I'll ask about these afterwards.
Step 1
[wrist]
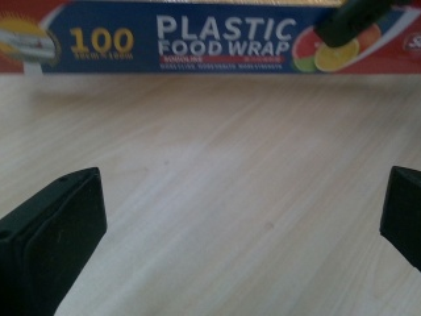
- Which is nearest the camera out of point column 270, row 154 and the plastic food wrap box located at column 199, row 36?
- The plastic food wrap box located at column 199, row 36.
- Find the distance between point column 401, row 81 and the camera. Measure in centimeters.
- ~29.6 cm.
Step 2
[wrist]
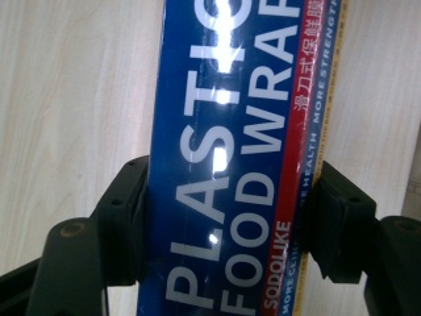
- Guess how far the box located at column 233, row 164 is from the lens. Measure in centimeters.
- ~6.8 cm.
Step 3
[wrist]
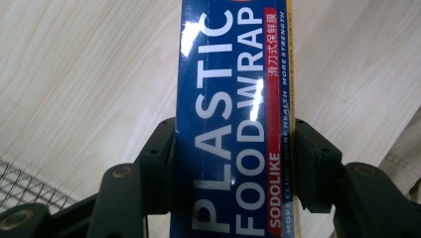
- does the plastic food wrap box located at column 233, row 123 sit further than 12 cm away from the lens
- Nope.
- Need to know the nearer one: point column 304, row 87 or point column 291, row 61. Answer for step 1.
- Point column 291, row 61.
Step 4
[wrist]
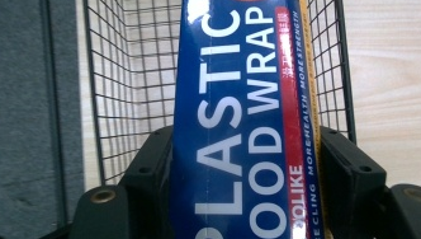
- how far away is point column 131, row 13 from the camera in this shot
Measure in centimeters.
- ~23.6 cm.
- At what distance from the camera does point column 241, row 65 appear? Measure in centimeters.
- ~9.3 cm.
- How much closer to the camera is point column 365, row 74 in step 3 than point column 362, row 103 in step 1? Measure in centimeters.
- 4.9 cm.
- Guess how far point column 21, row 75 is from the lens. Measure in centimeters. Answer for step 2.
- ~19.4 cm.
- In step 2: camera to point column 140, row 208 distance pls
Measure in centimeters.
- ~7.4 cm.
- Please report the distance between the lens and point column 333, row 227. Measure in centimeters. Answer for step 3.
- ~22.5 cm.
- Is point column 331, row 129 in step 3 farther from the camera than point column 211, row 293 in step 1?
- Yep.
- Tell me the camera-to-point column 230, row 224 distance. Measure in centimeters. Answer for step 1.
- ~19.4 cm.
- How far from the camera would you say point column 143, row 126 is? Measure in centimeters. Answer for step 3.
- ~21.8 cm.
